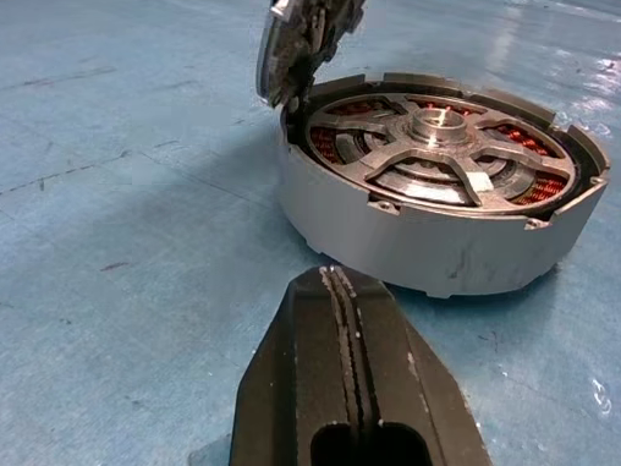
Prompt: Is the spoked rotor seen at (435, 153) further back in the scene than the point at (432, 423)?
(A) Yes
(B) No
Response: A

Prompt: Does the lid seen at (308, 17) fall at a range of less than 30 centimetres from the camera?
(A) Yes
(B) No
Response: A

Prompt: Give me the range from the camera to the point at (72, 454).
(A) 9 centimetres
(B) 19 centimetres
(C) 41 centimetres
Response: A

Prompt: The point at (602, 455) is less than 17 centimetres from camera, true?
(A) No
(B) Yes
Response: B

